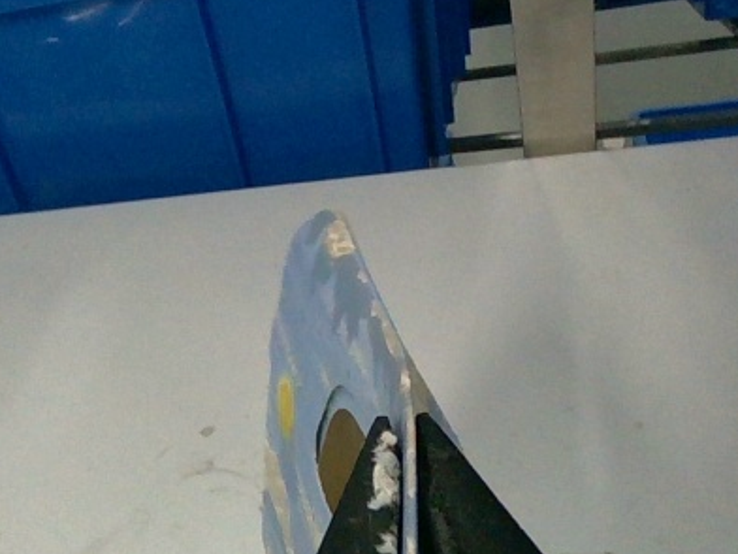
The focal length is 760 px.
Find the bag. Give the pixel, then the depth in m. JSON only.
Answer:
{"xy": [319, 345], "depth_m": 0.153}

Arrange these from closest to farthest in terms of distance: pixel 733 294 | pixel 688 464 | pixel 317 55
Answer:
pixel 688 464
pixel 733 294
pixel 317 55

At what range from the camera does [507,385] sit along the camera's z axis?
0.32 m

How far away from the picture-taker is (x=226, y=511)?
29.1cm

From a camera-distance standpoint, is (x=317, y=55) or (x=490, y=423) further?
(x=317, y=55)

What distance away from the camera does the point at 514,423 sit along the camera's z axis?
302 millimetres

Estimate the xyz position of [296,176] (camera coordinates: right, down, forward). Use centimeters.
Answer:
(-5.2, -7.3, 53.8)

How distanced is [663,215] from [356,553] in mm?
343

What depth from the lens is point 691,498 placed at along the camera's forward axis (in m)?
0.26

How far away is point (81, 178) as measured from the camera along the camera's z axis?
56.4 cm

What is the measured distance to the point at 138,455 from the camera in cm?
32.3

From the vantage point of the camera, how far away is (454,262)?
38.3 centimetres

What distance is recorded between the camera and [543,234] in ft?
1.27

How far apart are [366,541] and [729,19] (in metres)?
0.87

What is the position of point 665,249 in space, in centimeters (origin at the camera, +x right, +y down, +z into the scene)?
(13.8, -1.3, 36.0)

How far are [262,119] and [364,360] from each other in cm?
42.0

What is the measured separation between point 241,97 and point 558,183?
224 millimetres
